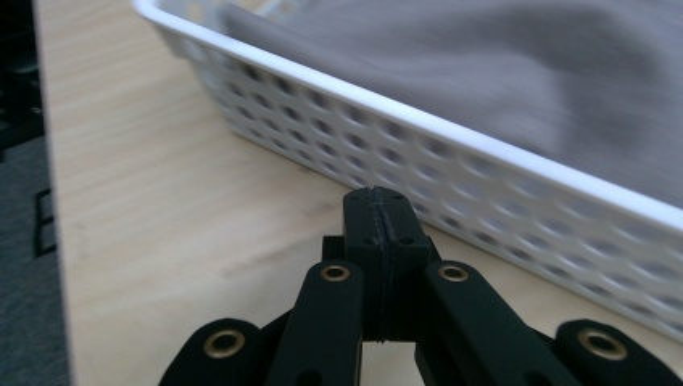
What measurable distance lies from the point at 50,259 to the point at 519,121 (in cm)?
106.7

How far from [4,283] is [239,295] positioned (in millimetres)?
1035

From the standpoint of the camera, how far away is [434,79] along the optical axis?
7.50 inches

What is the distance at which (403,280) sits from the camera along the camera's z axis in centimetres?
7.8

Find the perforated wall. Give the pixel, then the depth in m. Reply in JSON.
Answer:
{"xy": [451, 169], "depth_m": 0.114}

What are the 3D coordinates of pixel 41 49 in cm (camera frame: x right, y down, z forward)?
(-20.4, -9.8, 23.5)

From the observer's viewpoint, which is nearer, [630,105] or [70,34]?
[630,105]

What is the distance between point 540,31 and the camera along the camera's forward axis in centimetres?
19.2

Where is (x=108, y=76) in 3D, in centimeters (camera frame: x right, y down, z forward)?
(-14.7, -7.4, 21.8)

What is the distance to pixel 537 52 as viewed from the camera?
0.19m

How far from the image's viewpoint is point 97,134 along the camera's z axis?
196mm

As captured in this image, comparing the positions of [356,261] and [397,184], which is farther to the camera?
[397,184]

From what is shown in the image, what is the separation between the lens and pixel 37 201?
3.050 feet

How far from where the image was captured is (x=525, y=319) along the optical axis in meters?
0.14

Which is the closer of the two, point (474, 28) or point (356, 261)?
point (356, 261)

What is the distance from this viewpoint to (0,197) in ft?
3.10

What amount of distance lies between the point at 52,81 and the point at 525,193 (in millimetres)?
274

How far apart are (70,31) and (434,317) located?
30.4 centimetres
